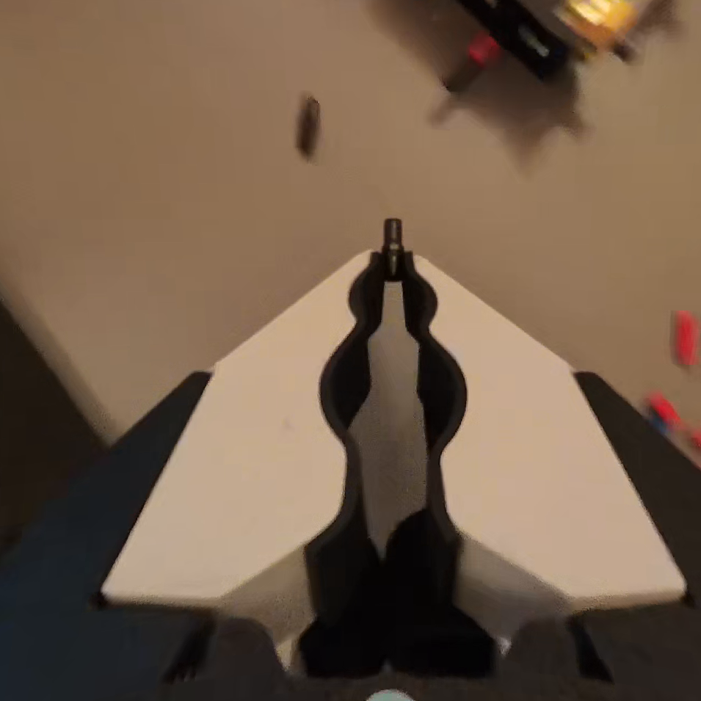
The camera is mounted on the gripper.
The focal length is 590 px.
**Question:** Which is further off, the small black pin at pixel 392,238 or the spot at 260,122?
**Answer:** the spot at 260,122

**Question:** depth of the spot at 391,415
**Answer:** approximately 18.6 centimeters

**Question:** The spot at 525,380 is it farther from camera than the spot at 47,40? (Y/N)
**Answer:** N

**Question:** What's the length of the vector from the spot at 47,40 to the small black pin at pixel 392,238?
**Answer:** approximately 13.5 centimeters

